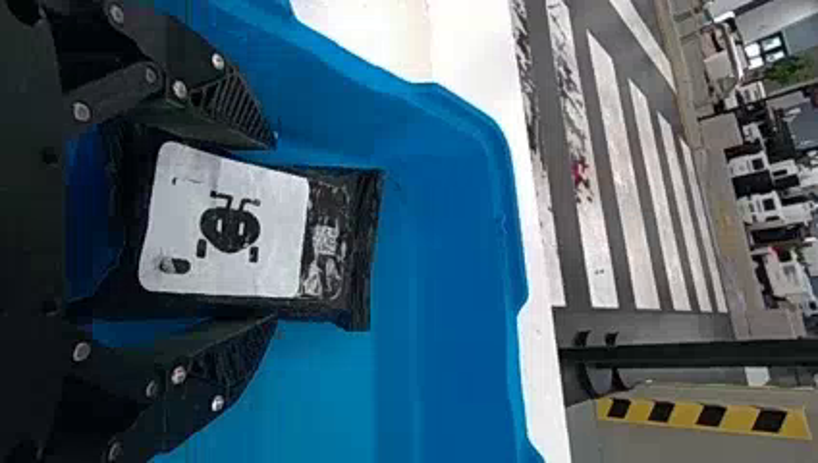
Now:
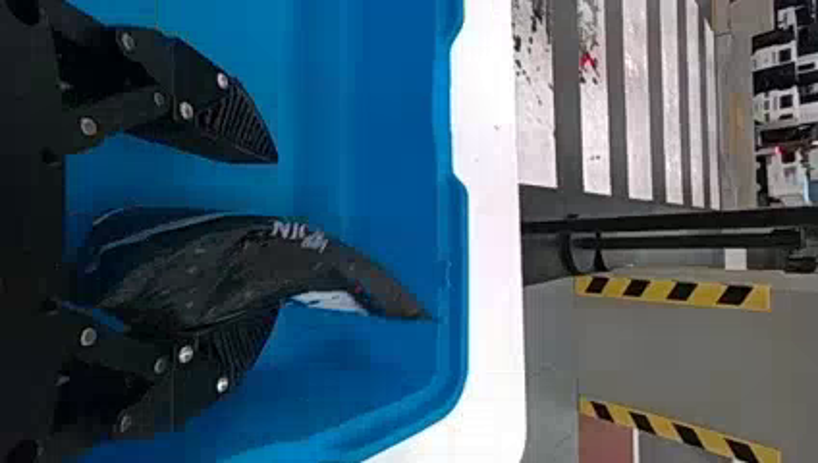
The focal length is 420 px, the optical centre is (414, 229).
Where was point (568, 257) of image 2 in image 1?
[585, 380]
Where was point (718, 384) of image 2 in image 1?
out of view
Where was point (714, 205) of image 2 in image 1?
[721, 308]
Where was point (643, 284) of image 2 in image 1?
[668, 408]
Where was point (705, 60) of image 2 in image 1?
[686, 171]
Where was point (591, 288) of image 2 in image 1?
[613, 412]
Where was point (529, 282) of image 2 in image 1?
hidden
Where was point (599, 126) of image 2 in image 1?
[598, 241]
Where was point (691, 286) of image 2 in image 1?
[720, 410]
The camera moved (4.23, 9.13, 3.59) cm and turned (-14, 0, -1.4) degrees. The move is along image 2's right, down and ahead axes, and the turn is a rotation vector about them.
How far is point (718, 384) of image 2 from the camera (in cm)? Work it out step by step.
In image 1: out of view, so can't triangulate
Depth by eye: about 171.6 cm
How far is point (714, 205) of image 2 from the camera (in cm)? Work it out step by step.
In image 1: (721, 308)
Lens distortion: small
With the camera's turn undone = (721, 308) rotated by (14, 0, 1.4) degrees = (715, 212)
Disparity in y = 212 - 205 = 7 px, too small to triangulate
Depth by eye: about 479.1 cm
